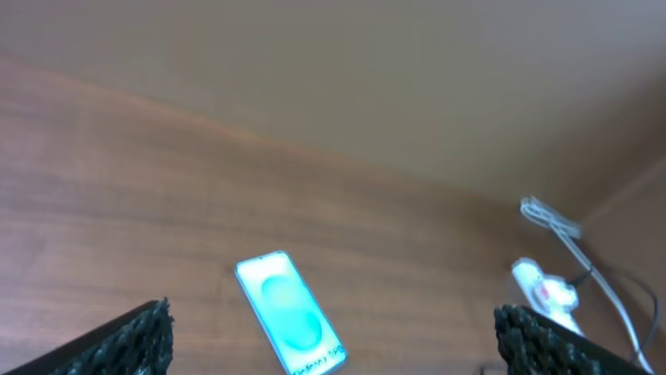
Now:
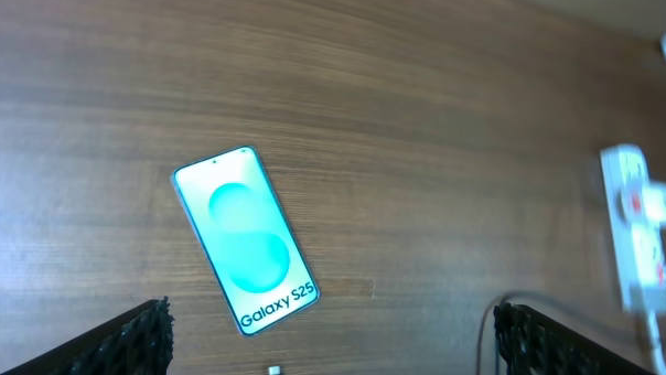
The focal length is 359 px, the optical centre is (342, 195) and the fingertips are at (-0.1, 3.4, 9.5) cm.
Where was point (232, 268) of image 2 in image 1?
[282, 332]
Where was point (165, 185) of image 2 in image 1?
[228, 276]
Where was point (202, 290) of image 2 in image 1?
[260, 351]
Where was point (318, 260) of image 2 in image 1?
[341, 332]
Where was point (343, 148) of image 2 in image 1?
[343, 259]
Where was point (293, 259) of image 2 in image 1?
[325, 329]
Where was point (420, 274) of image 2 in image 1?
[416, 347]
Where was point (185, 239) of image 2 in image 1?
[244, 314]
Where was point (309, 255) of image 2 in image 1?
[335, 327]
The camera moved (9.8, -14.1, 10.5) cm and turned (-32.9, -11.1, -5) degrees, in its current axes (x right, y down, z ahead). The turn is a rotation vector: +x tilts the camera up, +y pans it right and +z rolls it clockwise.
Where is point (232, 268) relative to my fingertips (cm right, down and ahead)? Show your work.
In image 1: (282, 332)
Lens distortion: small
With the camera's turn undone = (282, 332) rotated by (32.9, 11.1, 5) degrees = (353, 115)
Parallax in y = 115 − 268 = -153 px
Pixels from centre = 115 − 195 = -80 px
Depth = (focal length × move down − pixels from centre × move ahead) ÷ parallax = (359 × (-14.1) − (-80) × 10.5) ÷ (-153) = (-5061.9 − (-840)) ÷ (-153) = -4221.9 ÷ (-153) = 27.6 cm
Right of the camera = (x − centre x) × depth ÷ focal length = (232 − 342) × 27.6 ÷ 359 = -8.5 cm
Down from the camera = (y − centre y) × depth ÷ focal length = (268 − 195) × 27.6 ÷ 359 = 5.6 cm
From the fingertips = (right, down, depth) − fingertips = (-8.5, 5.6, 27.6) − (-0.1, 3.4, 9.5) = (-8.4, 2.2, 18.1) cm
Between the fingers? no
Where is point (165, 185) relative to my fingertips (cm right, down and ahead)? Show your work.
In image 1: (228, 276)
Lens distortion: small
With the camera's turn undone = (228, 276) rotated by (32.9, 11.1, 5) degrees = (302, 56)
Parallax in x = 302 − 165 = 137 px
Pixels from centre = 302 − 342 = -40 px
Depth = (focal length × move right − pixels from centre × move ahead) ÷ parallax = (359 × 9.8 − (-40) × 10.5) ÷ 137 = (3518.2 − (-420)) ÷ 137 = 3938.2 ÷ 137 = 28.7 cm
Right of the camera = (x − centre x) × depth ÷ focal length = (165 − 342) × 28.7 ÷ 359 = -14.2 cm
Down from the camera = (y − centre y) × depth ÷ focal length = (185 − 195) × 28.7 ÷ 359 = -0.8 cm
From the fingertips = (right, down, depth) − fingertips = (-14.2, -0.8, 28.7) − (-0.1, 3.4, 9.5) = (-14.1, -4.2, 19.2) cm
Between the fingers? no
